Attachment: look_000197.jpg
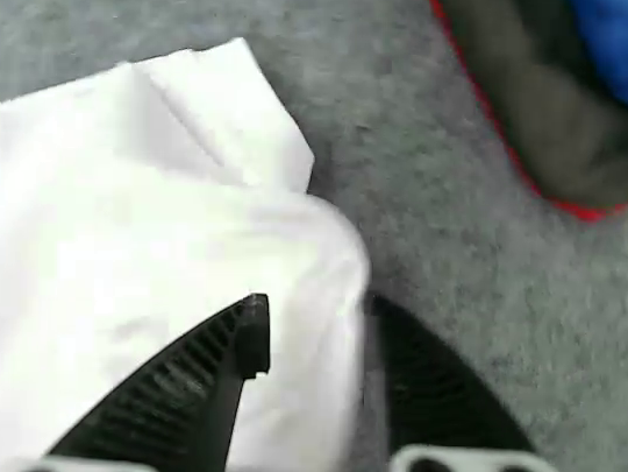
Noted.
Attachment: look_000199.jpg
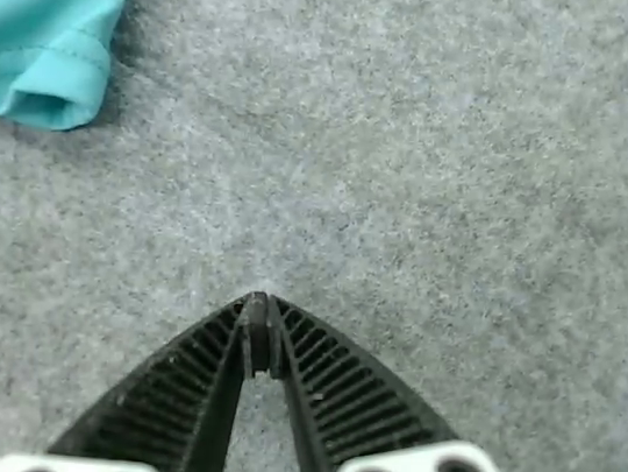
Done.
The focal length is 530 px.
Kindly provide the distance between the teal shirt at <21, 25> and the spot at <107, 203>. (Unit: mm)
48
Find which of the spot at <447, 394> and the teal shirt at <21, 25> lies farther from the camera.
spot at <447, 394>
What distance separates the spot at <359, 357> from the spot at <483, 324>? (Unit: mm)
61
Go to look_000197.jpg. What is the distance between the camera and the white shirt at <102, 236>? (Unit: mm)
177
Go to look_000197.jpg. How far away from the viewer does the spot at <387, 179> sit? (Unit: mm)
199
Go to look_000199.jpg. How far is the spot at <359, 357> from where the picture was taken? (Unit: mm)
104
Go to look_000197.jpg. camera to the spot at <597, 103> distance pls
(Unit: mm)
167
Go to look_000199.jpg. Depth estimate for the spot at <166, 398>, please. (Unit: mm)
93
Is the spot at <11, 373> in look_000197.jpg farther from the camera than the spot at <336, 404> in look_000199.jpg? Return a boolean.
true
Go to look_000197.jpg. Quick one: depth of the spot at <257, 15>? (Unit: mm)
191
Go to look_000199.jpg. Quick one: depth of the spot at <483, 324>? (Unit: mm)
151
